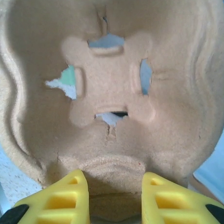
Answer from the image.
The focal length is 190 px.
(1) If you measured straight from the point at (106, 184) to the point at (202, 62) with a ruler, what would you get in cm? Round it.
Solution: Roughly 7 centimetres.
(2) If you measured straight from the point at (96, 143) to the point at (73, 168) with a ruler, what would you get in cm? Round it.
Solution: Roughly 2 centimetres.
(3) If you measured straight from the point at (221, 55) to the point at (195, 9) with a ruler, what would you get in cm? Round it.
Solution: Roughly 2 centimetres.
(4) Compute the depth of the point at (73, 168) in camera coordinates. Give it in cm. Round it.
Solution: Roughly 10 centimetres.
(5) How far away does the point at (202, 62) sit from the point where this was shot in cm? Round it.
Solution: Roughly 8 centimetres.
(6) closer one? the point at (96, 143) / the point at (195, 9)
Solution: The point at (195, 9).
